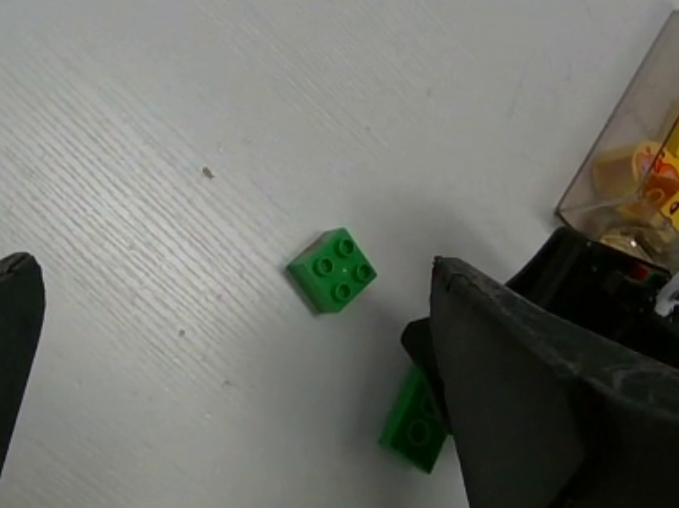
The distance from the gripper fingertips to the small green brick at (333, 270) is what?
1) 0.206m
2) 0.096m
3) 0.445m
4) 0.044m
1
